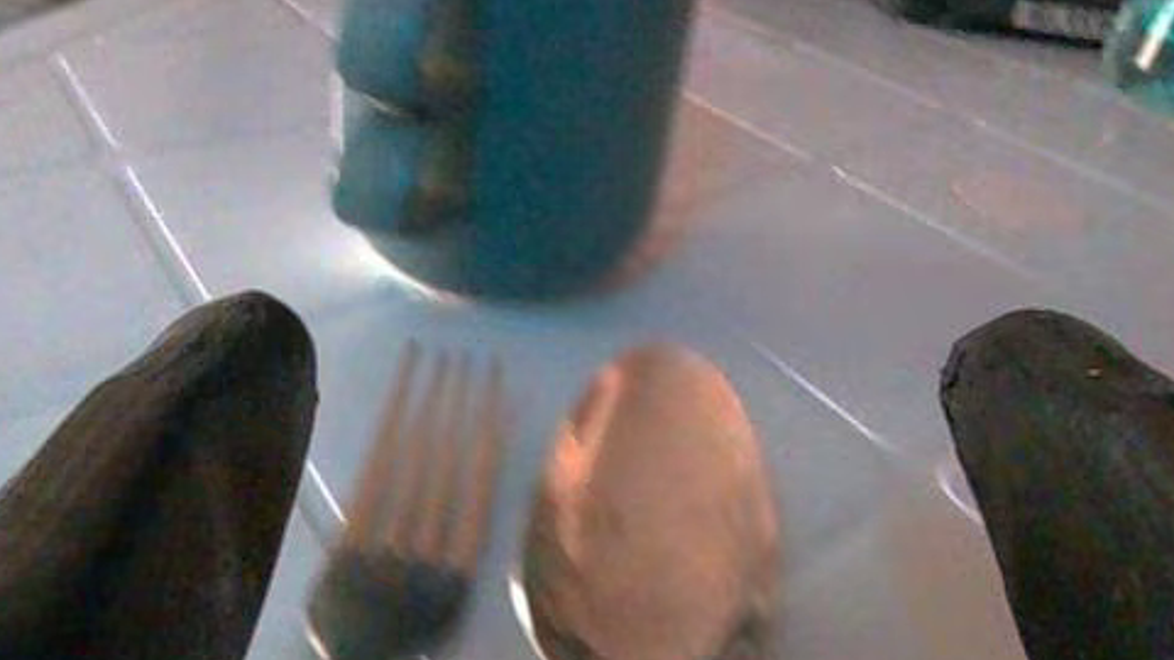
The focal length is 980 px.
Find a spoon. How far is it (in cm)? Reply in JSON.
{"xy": [649, 558], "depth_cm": 13.5}
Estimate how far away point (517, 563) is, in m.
0.146
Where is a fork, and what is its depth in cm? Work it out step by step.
Pixel: (395, 583)
Edges: (312, 600), (431, 645)
Size in pixels = √((431 − 312)² + (645 − 600)²) = 127 px
Physical size ≈ 1.8 cm
Depth = focal length × physical size / size in pixels = 980 × 1.8 / 127 = 13.9 cm
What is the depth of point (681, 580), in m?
0.135
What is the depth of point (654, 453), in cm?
14.5
